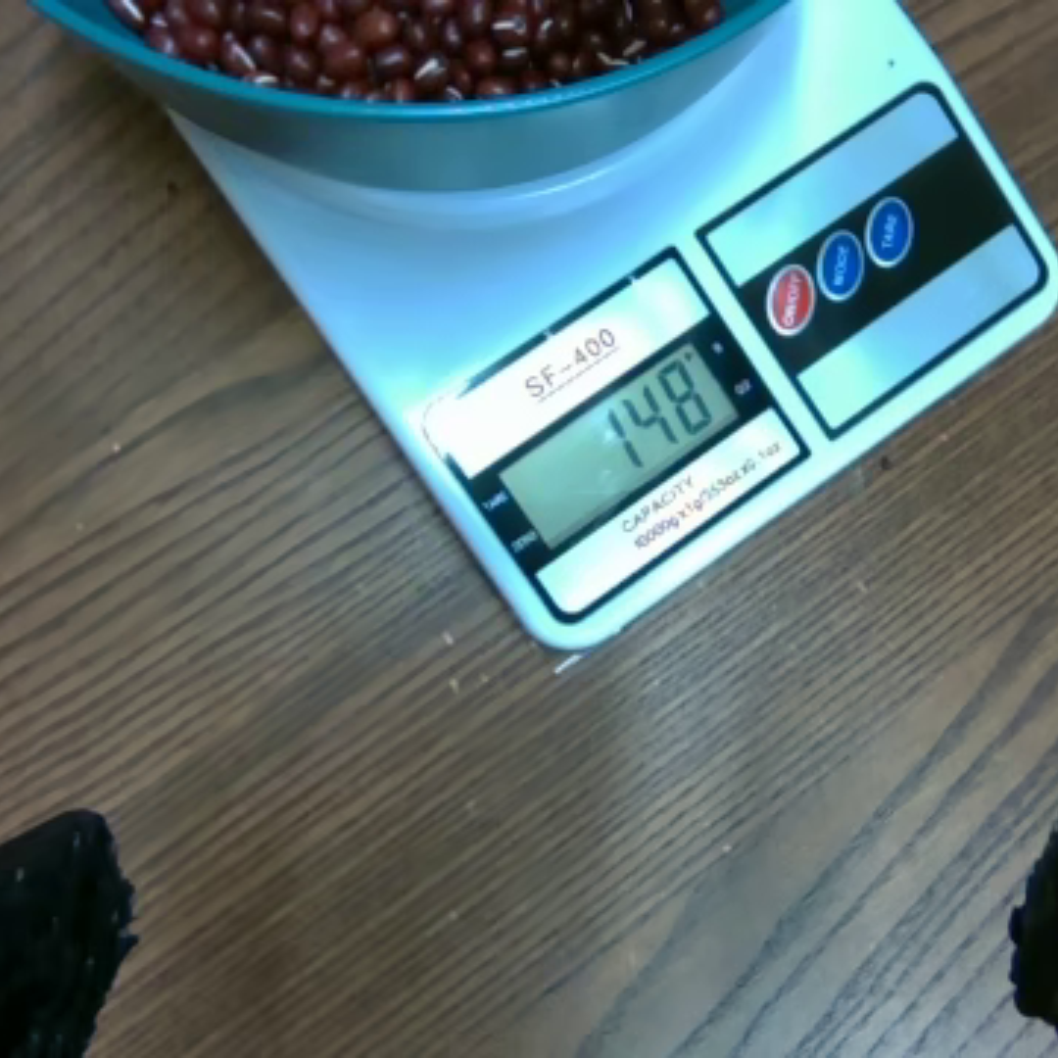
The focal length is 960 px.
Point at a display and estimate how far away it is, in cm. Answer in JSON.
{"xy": [645, 427], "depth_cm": 21.0}
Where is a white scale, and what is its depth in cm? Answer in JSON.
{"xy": [639, 336], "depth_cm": 20.9}
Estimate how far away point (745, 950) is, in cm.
21.9
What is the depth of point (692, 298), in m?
0.211
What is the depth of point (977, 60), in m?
0.244
